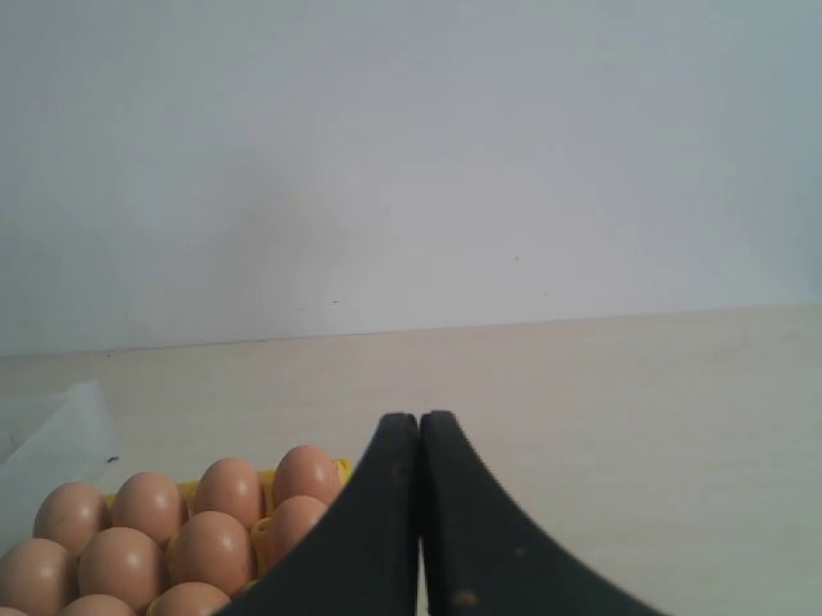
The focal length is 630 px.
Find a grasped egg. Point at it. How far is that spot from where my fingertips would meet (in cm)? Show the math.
Where the fingertips would meet: pixel (417, 460), depth ≈ 12.0 cm
Grasped egg: pixel (212, 551), depth ≈ 32.8 cm
Ahead = object depth - fingertip depth = 32.8 - 12.0 = 20.8 cm
Right of the fingertips ≈ -10.2 cm
Down from the fingertips ≈ 10.4 cm
Distance = √(ahead² + right² + down²) = √(20.8² + (-10.2)² + 10.4²) = 25.4 cm
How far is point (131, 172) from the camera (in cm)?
65.7
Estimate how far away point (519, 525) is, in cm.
7.8
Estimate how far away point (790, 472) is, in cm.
45.2
